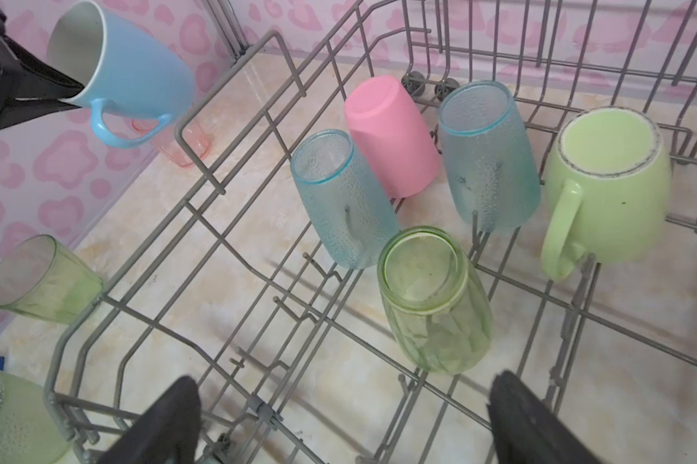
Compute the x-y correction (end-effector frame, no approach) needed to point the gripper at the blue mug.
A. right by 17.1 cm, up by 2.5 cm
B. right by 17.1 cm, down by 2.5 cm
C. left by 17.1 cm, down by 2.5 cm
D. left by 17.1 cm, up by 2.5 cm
D.
